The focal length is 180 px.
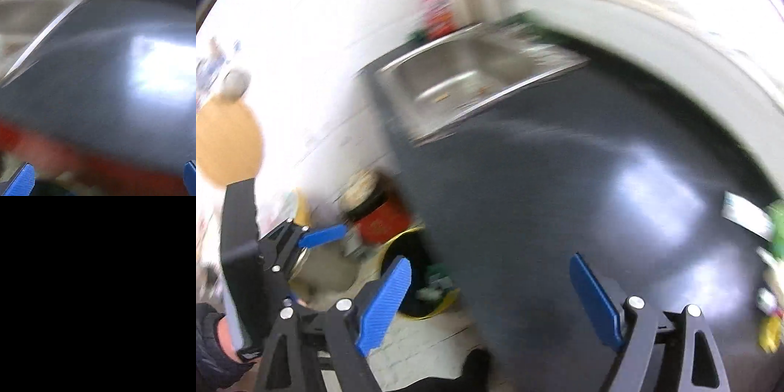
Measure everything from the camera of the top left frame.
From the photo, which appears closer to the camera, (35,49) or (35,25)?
(35,49)

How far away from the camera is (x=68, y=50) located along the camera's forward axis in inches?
12.14

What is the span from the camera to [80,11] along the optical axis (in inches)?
16.03

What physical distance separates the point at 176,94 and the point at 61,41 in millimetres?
223

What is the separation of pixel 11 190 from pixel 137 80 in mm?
219

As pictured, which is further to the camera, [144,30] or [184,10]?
[184,10]

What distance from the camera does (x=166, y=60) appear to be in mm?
285

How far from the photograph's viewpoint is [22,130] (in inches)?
8.76

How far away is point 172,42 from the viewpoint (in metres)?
0.319

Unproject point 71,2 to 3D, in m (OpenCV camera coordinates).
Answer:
(-0.072, -0.251, 0.432)

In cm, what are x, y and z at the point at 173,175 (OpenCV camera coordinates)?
(8.3, 8.5, 17.8)

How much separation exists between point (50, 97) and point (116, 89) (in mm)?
91

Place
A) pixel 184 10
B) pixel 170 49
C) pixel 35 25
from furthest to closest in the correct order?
1. pixel 35 25
2. pixel 184 10
3. pixel 170 49

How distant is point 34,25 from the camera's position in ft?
1.882

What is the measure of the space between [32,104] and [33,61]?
0.302ft

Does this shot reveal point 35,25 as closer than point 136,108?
No

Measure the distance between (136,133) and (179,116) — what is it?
0.207 feet

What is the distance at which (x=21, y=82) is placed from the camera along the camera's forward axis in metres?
0.268

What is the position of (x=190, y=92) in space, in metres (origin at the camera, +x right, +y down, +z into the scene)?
(0.134, -0.009, 0.243)

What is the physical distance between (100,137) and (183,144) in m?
0.099

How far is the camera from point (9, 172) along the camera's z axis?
36.08 inches

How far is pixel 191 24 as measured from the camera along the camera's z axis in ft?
1.203

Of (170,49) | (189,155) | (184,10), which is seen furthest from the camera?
(184,10)
